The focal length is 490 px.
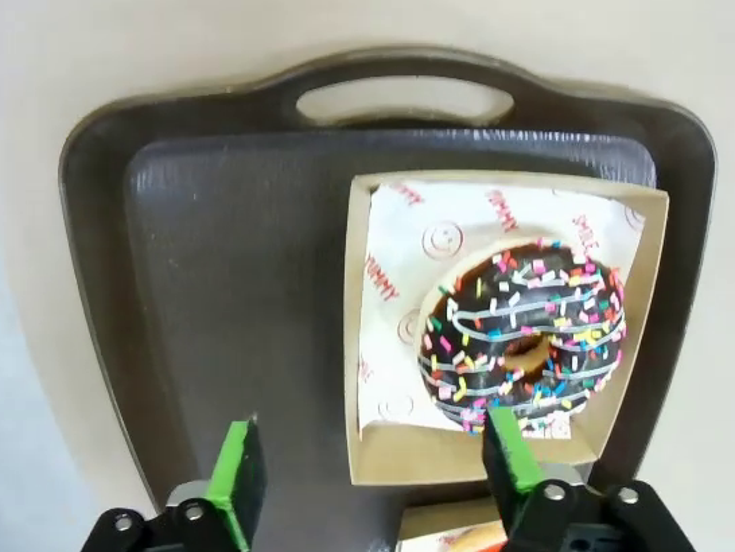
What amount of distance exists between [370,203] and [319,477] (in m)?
0.16

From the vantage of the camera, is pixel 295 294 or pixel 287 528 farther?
pixel 287 528

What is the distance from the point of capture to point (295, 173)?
20.0 cm

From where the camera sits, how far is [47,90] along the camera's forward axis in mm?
180

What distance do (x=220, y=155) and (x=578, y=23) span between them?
0.17m

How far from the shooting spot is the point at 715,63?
0.18 metres

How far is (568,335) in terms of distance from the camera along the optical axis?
0.616ft

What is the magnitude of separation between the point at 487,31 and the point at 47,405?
0.31 metres

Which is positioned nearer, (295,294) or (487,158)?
(487,158)

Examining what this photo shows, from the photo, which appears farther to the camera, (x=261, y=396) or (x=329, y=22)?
(x=261, y=396)

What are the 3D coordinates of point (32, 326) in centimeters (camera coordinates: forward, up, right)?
(22.3, -2.8, -18.4)

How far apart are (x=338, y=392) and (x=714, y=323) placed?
0.23m

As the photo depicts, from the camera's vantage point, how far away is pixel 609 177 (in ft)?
0.67

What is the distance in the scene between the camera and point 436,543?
252 millimetres

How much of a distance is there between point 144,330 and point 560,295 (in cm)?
19.2

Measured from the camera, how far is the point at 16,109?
0.596 ft

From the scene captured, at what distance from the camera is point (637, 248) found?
194 millimetres

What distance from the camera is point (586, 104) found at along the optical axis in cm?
17.3

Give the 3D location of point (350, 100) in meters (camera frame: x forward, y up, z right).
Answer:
(0.189, 0.071, -0.007)

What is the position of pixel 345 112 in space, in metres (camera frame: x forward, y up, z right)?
(0.191, 0.066, -0.009)

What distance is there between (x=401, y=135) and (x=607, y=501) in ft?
0.51
